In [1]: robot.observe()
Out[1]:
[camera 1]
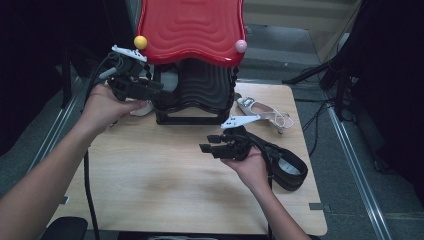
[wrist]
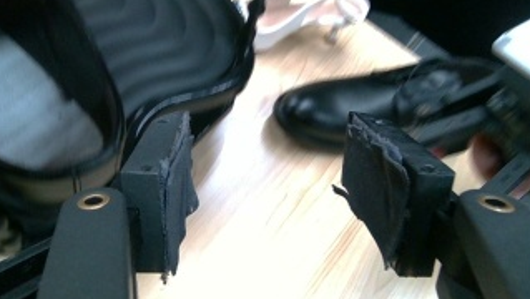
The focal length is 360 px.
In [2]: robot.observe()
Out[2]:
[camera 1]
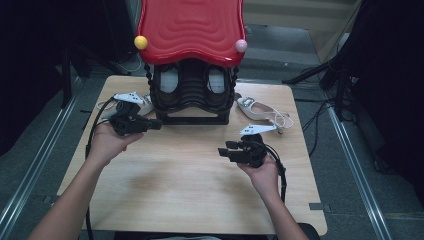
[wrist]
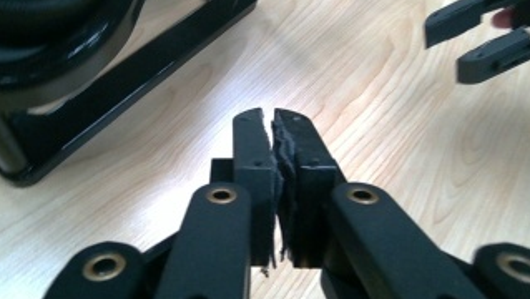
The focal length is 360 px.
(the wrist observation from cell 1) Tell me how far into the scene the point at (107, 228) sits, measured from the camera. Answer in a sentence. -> The point at (107, 228) is at a depth of 6.3 centimeters.
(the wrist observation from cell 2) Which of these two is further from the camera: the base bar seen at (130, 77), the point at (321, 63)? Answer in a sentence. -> Between the point at (321, 63) and the base bar seen at (130, 77), the one that lies farther from the camera is the point at (321, 63).
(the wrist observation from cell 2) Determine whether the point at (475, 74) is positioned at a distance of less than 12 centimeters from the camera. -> no
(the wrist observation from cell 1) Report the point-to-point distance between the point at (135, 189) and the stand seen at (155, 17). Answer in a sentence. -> The 3D distance between the point at (135, 189) and the stand seen at (155, 17) comes to 26.5 centimeters.
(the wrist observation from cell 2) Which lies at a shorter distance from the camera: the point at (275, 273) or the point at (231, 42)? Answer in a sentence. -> Depth-wise, of the point at (275, 273) and the point at (231, 42), the nearer is the point at (275, 273).
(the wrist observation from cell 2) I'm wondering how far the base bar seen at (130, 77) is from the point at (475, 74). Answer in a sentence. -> In the real scene, the point at (475, 74) and the base bar seen at (130, 77) are separated by 23.3 centimeters, point to point.
